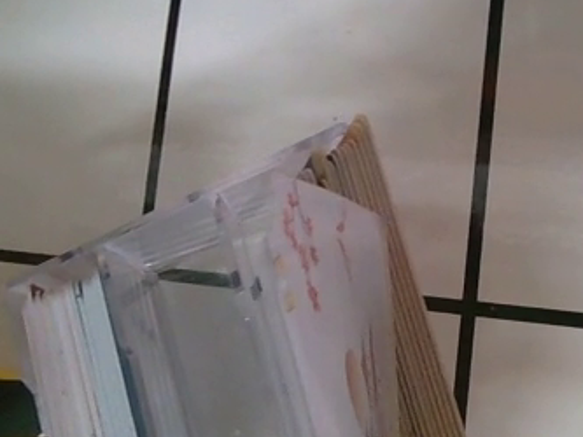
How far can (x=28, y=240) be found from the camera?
0.234 m

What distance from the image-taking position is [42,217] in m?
0.233

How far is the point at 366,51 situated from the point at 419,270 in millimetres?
64

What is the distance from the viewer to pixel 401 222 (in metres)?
0.188

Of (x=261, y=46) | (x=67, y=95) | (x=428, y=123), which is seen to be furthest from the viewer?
(x=67, y=95)

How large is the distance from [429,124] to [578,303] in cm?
6.2

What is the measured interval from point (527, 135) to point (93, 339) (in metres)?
0.118

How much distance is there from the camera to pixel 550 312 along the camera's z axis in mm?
171

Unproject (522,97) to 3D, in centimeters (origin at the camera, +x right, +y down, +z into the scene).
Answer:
(6.2, -3.3, 17.9)

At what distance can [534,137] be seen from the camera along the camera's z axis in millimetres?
177

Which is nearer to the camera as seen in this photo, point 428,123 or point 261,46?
point 428,123

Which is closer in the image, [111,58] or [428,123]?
[428,123]

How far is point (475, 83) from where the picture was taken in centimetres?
18.5

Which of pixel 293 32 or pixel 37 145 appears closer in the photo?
pixel 293 32

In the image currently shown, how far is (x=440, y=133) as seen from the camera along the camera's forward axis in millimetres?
187

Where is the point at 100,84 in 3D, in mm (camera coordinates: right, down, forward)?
(-60, -43, 230)

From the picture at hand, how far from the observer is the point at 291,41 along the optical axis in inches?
8.14

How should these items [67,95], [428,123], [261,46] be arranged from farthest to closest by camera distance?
1. [67,95]
2. [261,46]
3. [428,123]

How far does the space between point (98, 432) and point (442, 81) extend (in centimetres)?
12.3

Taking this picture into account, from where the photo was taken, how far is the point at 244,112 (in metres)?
0.210

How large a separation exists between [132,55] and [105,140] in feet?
0.093

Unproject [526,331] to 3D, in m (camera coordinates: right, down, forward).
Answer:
(0.061, 0.029, 0.173)
